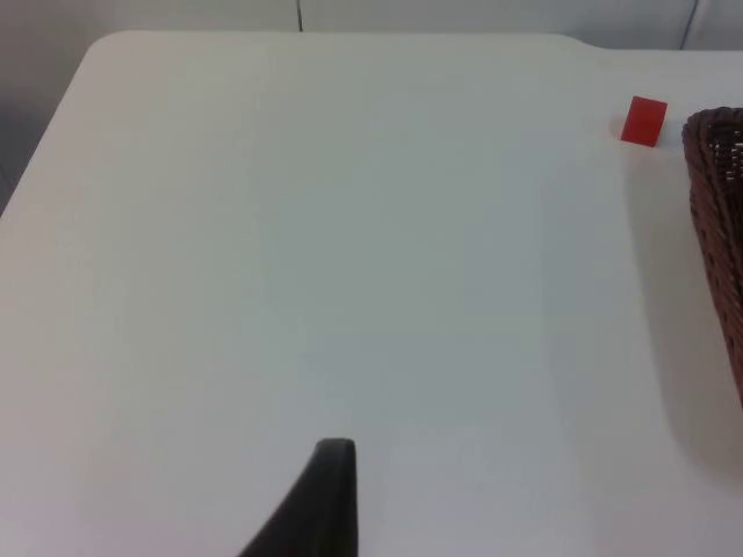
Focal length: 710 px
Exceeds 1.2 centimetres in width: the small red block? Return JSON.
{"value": true}

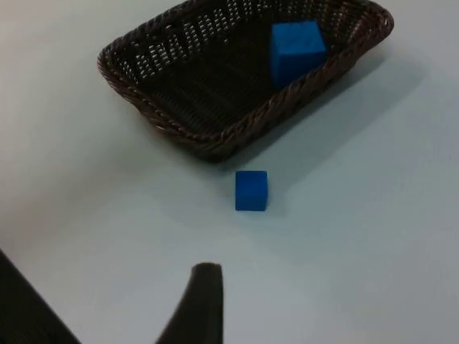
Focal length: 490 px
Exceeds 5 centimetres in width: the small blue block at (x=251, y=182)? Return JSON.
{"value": false}

